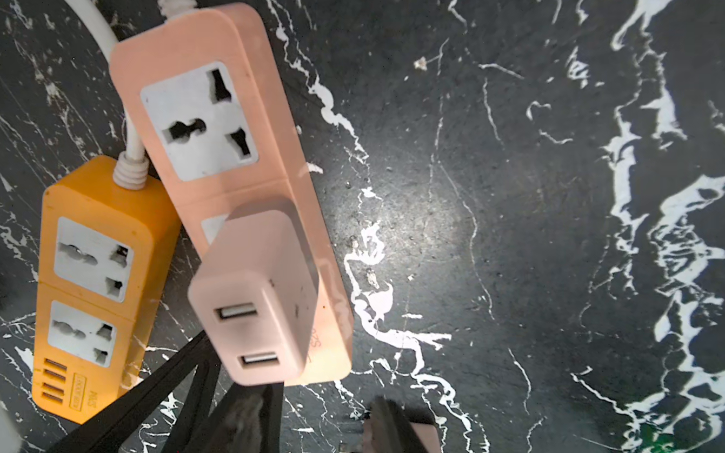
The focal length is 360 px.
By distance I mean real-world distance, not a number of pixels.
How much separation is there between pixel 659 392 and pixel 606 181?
13.3 cm

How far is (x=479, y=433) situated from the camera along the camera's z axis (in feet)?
0.812

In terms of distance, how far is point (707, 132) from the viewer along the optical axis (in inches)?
6.14

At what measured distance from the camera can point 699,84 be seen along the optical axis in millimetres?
147

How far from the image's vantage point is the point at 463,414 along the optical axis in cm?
23.9

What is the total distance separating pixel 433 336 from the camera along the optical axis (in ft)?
0.681

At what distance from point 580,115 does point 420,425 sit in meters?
0.187

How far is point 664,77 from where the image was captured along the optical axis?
146mm

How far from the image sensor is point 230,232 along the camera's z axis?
0.369ft

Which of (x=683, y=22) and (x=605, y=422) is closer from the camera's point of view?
(x=683, y=22)

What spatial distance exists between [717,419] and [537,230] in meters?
0.164

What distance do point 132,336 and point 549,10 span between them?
0.727ft

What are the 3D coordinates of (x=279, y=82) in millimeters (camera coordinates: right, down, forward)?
(-33, -51, 134)

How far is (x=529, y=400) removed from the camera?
0.759 feet

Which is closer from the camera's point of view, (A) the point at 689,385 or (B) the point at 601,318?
(B) the point at 601,318

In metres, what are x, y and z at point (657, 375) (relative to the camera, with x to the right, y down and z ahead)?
(0.155, 0.073, 0.219)

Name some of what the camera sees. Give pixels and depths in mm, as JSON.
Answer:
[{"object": "black marble table", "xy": [541, 163], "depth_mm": 161}]
